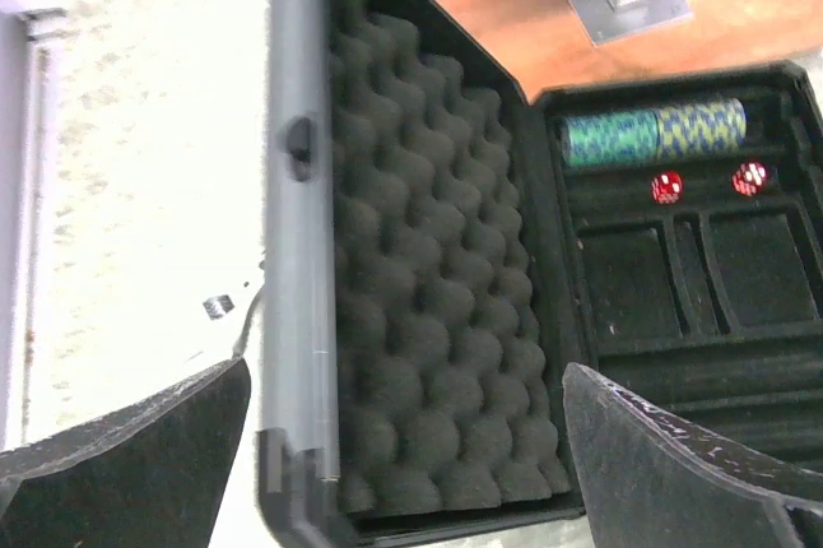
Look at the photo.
Query: In this picture, the red die at (x=669, y=181) is left of the gripper or right? Tell me briefly.
Result: From what I can see, right.
Query: Distance the end effector must still advance to draw level with the red die at (x=669, y=181) in inches? Tell me briefly.
Result: 10.8 in in the pointing direction.
